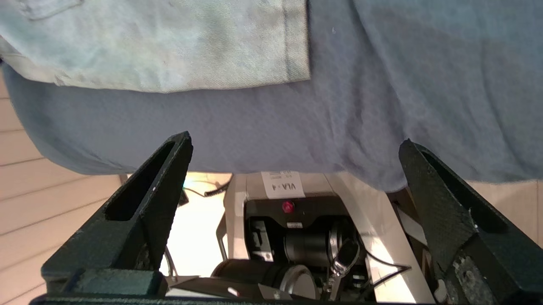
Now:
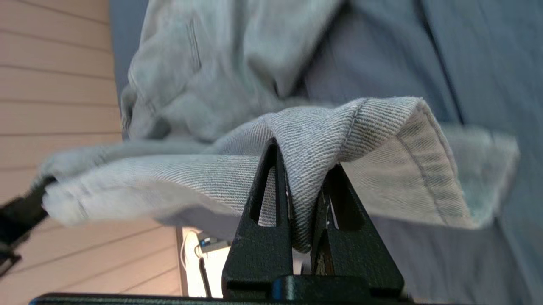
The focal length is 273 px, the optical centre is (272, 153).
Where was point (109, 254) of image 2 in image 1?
[45, 230]
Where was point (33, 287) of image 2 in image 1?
out of view
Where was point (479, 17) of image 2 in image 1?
out of view
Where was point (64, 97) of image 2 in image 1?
out of view
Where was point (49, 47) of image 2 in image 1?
out of view
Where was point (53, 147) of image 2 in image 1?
out of view
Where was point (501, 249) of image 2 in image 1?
[373, 60]
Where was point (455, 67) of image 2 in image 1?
out of view
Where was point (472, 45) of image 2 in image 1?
out of view
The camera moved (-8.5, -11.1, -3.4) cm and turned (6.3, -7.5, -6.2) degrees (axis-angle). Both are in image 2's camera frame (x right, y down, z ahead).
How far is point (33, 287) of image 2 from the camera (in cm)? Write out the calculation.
In image 1: out of view, so can't triangulate
Estimated depth ≈ 101.5 cm
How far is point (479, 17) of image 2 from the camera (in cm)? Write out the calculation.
In image 1: out of view, so can't triangulate
Estimated depth ≈ 19.5 cm
